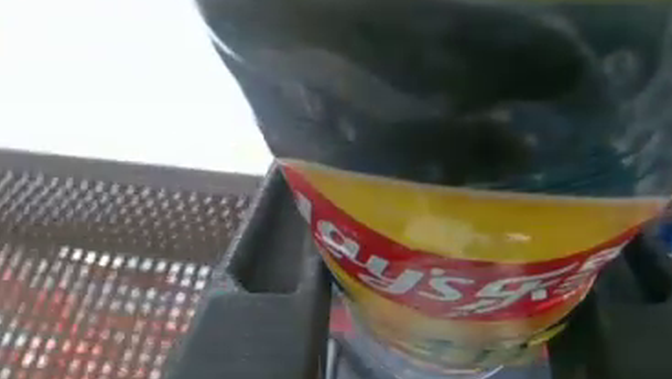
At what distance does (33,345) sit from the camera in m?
0.436

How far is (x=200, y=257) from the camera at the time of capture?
1.481 ft

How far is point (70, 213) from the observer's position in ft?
1.459

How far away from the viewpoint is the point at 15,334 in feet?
1.444

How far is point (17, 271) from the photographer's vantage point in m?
0.458

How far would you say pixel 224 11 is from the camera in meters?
0.049

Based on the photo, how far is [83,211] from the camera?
0.441 metres

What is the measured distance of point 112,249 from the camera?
45.4 cm

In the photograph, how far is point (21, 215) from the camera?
45.2 centimetres
